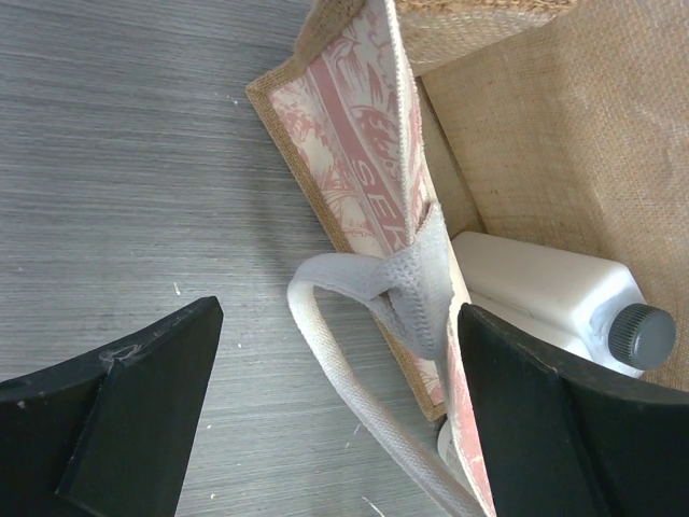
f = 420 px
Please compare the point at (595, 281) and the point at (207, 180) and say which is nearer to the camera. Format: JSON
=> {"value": "point at (595, 281)"}
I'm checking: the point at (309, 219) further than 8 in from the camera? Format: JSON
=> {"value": true}
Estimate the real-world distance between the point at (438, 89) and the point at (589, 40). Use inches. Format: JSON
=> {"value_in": 5.5}
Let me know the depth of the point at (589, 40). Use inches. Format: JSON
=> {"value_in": 7.4}
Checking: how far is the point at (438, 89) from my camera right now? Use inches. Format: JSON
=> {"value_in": 12.5}
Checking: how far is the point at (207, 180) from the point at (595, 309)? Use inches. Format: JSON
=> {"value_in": 10.5}
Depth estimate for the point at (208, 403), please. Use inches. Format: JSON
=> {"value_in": 13.4}
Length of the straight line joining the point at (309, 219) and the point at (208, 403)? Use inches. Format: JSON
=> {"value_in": 6.7}
